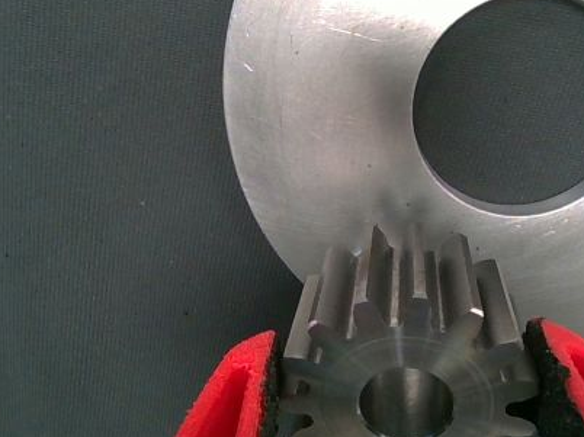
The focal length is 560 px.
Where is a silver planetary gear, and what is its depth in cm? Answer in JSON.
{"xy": [408, 365], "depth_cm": 8.6}
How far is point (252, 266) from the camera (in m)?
0.148
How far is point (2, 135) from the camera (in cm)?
14.1
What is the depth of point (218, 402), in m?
0.077
